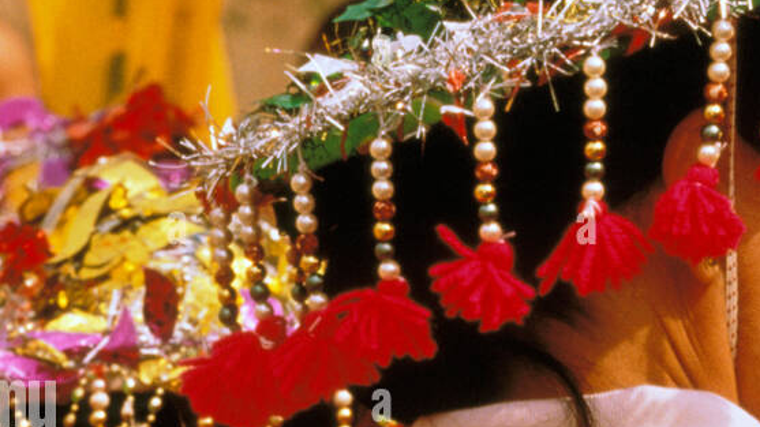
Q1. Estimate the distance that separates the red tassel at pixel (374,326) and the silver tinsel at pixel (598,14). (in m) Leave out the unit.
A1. 0.14

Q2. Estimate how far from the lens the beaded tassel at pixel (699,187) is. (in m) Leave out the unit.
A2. 1.18

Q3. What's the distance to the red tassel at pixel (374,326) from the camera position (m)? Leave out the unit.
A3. 1.22

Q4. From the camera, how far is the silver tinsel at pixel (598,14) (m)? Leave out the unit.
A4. 1.21

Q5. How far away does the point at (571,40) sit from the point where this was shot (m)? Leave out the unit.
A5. 1.21

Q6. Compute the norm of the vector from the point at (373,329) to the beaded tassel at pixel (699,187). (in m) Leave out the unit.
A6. 0.14

